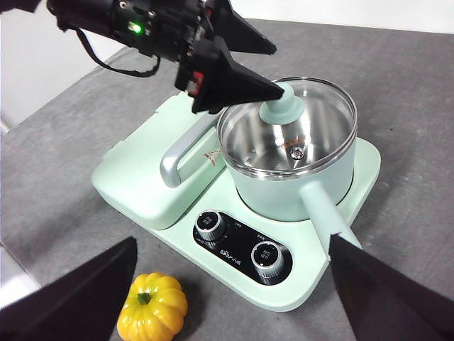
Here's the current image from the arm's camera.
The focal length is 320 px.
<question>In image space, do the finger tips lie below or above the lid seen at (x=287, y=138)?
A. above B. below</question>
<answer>B. below</answer>
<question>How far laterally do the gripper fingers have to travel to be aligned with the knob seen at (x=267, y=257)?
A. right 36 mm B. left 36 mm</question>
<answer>A. right 36 mm</answer>
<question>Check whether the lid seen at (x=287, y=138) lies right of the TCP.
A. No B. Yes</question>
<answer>B. Yes</answer>
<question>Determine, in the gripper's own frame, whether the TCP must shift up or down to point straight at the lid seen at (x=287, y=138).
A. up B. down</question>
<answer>B. down</answer>
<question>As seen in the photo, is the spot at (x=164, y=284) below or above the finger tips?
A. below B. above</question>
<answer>A. below</answer>
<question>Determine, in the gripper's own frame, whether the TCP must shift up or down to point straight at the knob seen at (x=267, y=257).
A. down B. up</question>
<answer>A. down</answer>
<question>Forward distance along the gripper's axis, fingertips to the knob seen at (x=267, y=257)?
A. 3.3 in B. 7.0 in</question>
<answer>B. 7.0 in</answer>
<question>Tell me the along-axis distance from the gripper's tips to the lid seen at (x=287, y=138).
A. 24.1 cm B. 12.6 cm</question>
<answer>A. 24.1 cm</answer>
